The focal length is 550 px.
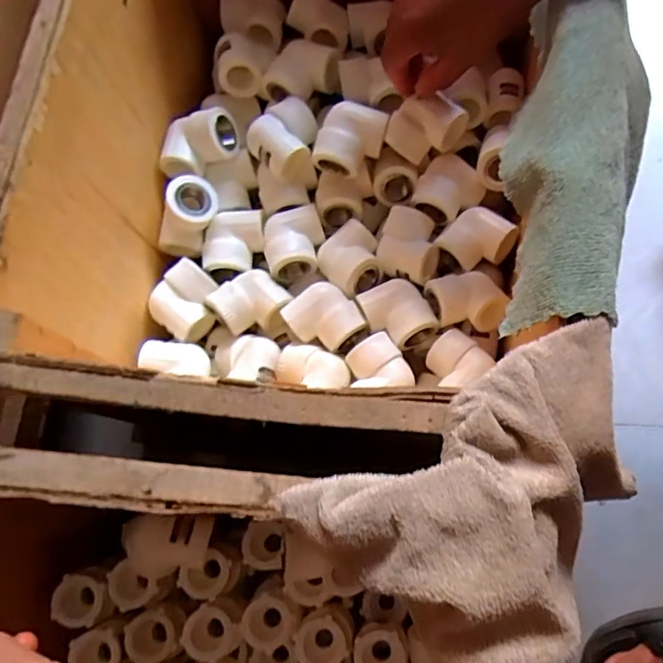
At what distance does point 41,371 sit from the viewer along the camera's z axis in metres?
0.301

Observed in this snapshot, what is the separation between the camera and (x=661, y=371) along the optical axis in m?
0.479

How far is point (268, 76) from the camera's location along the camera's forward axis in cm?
49.0

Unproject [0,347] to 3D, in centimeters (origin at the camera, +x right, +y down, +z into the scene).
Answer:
(-16.9, 1.0, 31.2)

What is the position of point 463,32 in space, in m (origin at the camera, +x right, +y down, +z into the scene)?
(0.087, -0.188, 0.353)

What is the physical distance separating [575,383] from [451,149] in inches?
11.07

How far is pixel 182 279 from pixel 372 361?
176 millimetres

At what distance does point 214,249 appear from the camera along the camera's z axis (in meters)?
0.487

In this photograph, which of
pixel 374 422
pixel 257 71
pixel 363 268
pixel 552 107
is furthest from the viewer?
pixel 257 71

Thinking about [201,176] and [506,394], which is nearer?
[506,394]

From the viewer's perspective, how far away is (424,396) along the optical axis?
26.3 cm

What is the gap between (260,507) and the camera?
0.844 ft

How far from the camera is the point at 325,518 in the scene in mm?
239

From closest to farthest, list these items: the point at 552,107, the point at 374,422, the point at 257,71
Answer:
the point at 374,422
the point at 552,107
the point at 257,71

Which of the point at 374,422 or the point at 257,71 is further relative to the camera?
the point at 257,71

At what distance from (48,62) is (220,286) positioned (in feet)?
0.604

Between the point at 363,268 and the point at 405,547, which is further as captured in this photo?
the point at 363,268

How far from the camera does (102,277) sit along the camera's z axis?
16.76 inches

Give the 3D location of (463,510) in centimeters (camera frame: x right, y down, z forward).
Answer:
(5.9, 7.9, 22.9)

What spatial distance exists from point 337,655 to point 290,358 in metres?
0.222

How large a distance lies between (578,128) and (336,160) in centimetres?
21.8

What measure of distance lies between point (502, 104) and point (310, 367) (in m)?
0.274

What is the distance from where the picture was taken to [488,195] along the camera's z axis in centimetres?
47.4
